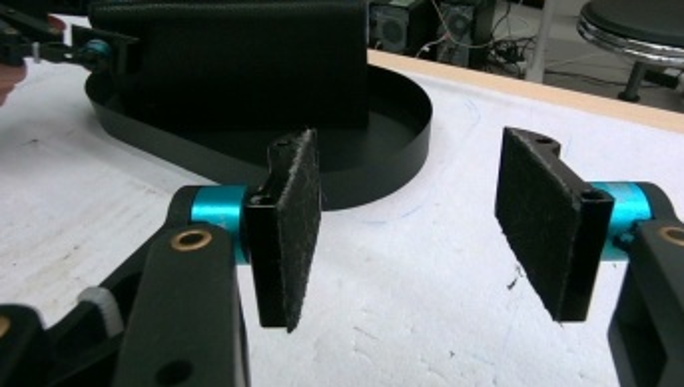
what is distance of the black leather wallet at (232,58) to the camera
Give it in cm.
Approx. 31 cm.
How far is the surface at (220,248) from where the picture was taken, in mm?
Approx. 73 mm.
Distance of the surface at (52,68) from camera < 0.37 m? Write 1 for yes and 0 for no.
0
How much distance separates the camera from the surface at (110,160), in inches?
Approx. 13 in.
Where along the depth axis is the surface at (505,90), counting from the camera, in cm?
Approx. 40 cm.
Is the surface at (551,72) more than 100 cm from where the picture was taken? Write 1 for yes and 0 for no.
1
